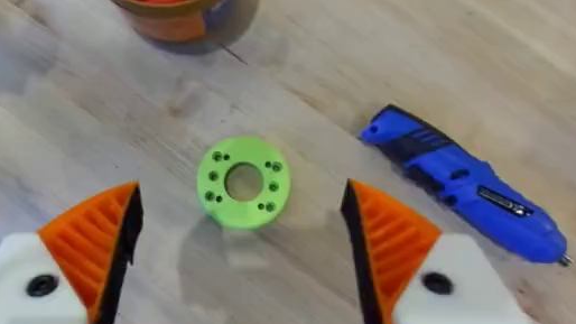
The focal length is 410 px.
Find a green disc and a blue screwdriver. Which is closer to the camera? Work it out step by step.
Green disc: at (243, 183), depth ≈ 40.5 cm
Blue screwdriver: at (464, 185), depth ≈ 36.5 cm
Depths: 36.5 < 40.5
Closer: blue screwdriver
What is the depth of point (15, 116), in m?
0.421
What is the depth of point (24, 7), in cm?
43.8
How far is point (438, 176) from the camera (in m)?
0.371
